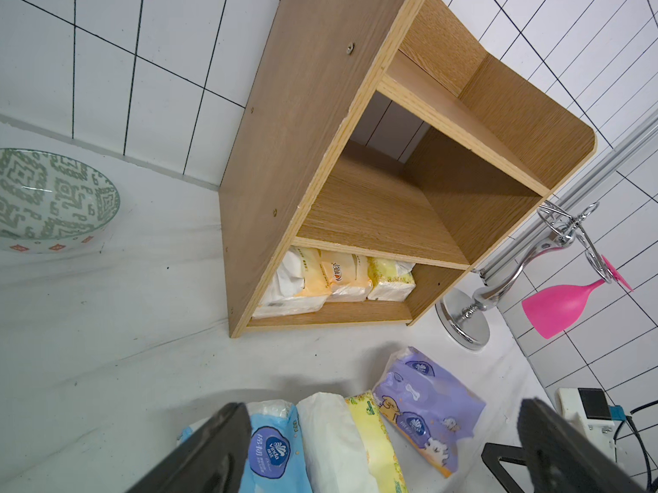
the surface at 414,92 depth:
20.8 centimetres
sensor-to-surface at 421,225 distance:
43.5 centimetres
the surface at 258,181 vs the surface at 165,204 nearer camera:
the surface at 258,181
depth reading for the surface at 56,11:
39.2 centimetres
